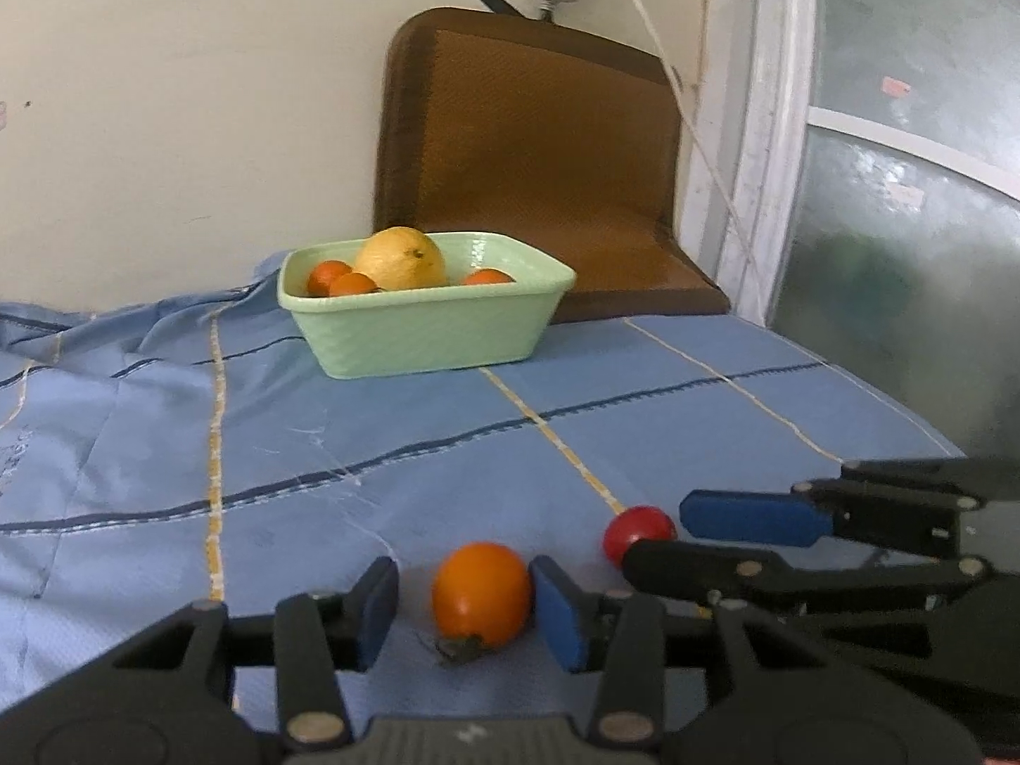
Input: Can you estimate how wide the orange fruit at x=482, y=595 actually is? Answer in inches.
Output: approx. 1.1 inches
Input: Hey, which is nearer the camera, the blue cloth or the yellow fruit at x=402, y=259?
Output: the blue cloth
Input: the depth at the pale green basin? Answer in inches.
Output: approx. 10.9 inches
Input: Say how far the orange fruit at x=482, y=595 is from the blue cloth at x=106, y=444. Answer in inches.
Output: approx. 8.2 inches
